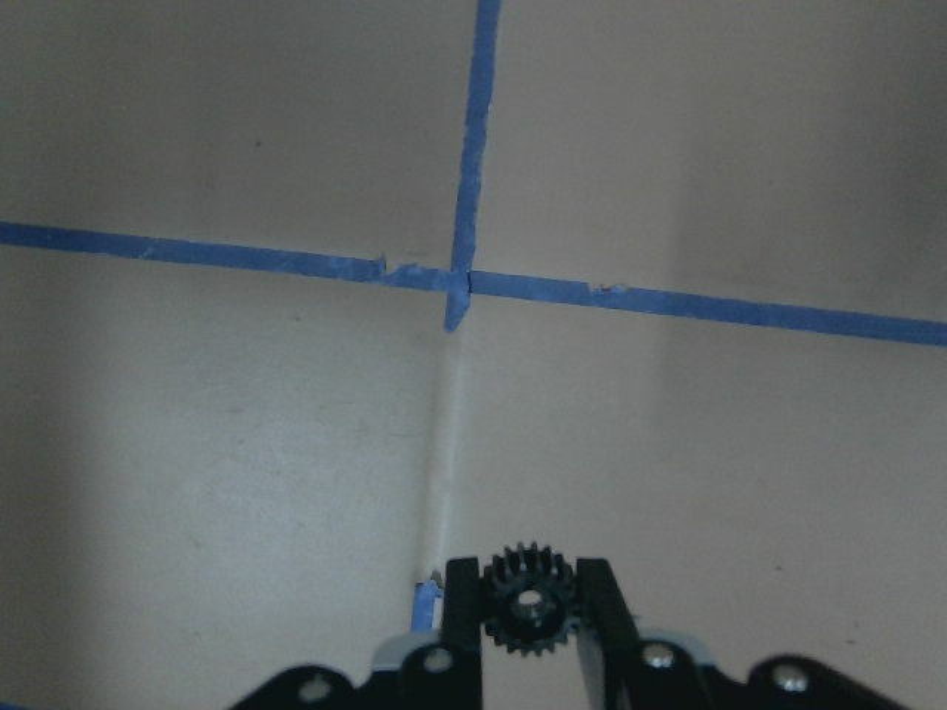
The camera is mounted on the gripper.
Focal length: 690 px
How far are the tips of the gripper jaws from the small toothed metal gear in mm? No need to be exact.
5 mm
